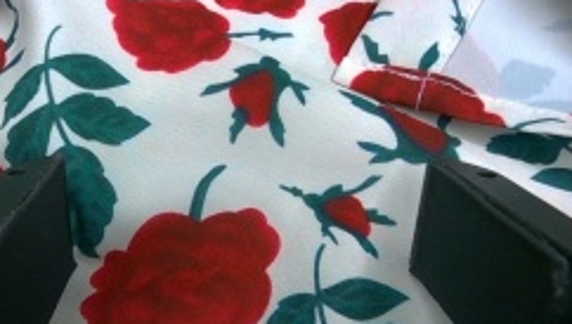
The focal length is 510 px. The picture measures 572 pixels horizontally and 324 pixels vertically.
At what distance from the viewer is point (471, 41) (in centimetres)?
13.4

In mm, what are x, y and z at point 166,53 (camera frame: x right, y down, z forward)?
(-27, -25, 114)

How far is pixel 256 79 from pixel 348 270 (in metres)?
0.047

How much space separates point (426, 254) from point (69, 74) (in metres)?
0.080

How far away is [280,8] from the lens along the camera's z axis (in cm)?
13.1

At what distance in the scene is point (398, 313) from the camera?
0.291ft

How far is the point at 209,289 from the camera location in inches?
3.33

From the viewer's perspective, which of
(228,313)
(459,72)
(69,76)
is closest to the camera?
(228,313)

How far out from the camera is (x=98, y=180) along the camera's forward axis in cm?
8.9

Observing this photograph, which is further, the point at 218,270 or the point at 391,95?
the point at 391,95

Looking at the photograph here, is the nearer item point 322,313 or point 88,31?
point 322,313

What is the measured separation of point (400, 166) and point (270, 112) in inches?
1.15

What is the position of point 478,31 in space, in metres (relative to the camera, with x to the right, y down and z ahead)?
(0.046, -0.031, 0.135)

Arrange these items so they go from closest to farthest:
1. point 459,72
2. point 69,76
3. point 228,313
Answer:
point 228,313
point 69,76
point 459,72

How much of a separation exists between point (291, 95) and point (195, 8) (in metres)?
0.035

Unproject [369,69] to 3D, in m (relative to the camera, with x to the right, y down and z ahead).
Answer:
(0.019, -0.022, 0.127)

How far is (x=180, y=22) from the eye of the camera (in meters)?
0.120

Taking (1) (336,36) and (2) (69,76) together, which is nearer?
(2) (69,76)

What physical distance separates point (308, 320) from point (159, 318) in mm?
25

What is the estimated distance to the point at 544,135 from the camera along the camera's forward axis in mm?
111

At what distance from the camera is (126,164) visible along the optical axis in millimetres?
91

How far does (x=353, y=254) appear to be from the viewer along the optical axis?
0.303 feet

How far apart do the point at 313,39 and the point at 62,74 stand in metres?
0.060
